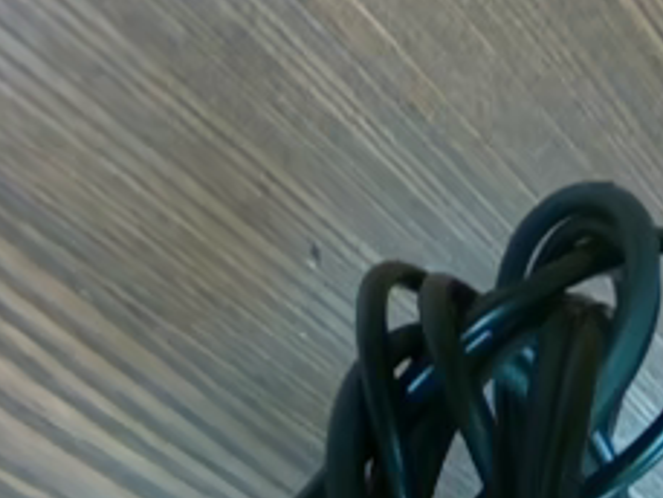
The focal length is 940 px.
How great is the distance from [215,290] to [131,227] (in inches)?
0.78

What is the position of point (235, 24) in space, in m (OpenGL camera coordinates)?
(-0.016, 0.041, -0.181)

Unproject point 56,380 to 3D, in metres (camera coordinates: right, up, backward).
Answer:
(-0.049, -0.024, -0.186)

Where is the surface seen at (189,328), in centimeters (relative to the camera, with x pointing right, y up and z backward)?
(-2.6, -1.6, -19.2)

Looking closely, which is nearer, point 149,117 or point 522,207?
point 149,117

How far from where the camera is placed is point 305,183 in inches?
7.56

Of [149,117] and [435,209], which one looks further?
[435,209]

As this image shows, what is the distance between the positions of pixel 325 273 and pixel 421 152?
0.032 metres

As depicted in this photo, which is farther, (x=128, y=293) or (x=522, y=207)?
(x=522, y=207)

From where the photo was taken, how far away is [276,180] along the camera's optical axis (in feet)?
0.624

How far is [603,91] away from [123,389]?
0.394 feet

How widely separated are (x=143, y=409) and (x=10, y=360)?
1.00 inches

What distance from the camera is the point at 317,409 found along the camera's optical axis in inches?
8.05

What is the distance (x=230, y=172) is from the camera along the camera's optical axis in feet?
0.613

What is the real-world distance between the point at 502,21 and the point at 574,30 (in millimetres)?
18

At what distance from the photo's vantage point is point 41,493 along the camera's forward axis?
190mm

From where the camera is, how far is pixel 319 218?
195 millimetres

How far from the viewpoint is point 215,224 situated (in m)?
0.188

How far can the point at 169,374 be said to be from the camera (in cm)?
19.2

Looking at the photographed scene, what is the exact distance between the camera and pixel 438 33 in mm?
194
